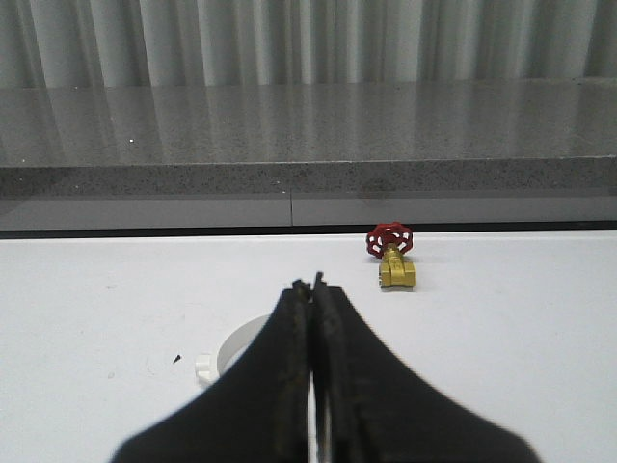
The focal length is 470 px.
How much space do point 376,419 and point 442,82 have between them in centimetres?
112.2

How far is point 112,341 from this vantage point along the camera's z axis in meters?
0.417

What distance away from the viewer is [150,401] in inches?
13.88

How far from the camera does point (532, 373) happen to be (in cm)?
36.9

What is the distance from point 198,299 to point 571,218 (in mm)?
460

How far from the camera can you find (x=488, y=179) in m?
0.570

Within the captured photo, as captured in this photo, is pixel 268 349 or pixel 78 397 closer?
pixel 268 349

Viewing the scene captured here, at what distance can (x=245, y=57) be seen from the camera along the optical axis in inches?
42.77

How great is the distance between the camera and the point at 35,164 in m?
0.581

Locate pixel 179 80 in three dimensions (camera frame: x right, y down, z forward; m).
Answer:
(-0.305, -0.305, 1.119)

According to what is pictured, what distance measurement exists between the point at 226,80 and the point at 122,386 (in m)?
0.862

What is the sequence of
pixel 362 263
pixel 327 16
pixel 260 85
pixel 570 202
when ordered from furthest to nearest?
pixel 260 85 → pixel 327 16 → pixel 570 202 → pixel 362 263

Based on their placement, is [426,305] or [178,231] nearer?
[426,305]

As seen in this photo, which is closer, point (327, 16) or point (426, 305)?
point (426, 305)

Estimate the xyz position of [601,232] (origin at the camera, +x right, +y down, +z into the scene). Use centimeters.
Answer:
(35.8, 2.8, 58.5)

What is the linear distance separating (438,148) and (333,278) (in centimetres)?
23.4

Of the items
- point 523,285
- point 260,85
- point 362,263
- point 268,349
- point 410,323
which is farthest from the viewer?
point 260,85

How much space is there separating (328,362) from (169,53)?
111.9cm

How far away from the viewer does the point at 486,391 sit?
354mm

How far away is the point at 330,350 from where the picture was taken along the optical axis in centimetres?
8.8

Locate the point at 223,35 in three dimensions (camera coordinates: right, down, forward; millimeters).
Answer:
(-194, -393, 1069)

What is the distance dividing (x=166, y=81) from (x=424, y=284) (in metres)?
0.853

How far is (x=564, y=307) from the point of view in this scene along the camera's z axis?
447 mm
